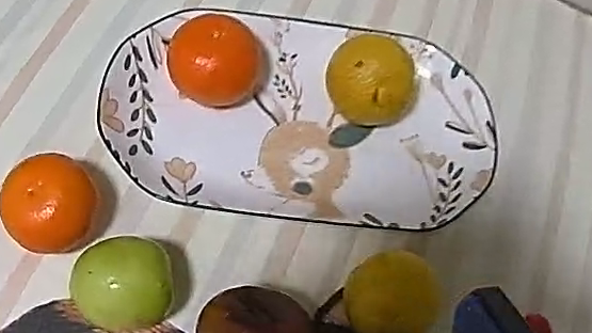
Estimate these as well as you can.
Input: Based on the image, is the yellow fruit near (369,75) less than 10cm across?
Output: Yes
Input: Using the yellow fruit near (369,75) as the origin, is the oval plate near (274,157) up or down along the image's vertical axis?
Output: Down
Input: For the yellow fruit near (369,75), the stationary target, which direction must the orange near (216,61) be moved horizontally in the image?
Output: Right
Input: To bring the yellow fruit near (369,75) to the oval plate near (274,157), should the robot move it toward the left or the right side of the image?
Output: Left
Input: Relative to the oval plate near (274,157), is the orange near (216,61) up or down in the image?
Output: Up
Input: Given a 2.7cm finger opening, is the orange near (216,61) narrow enough?
Output: No
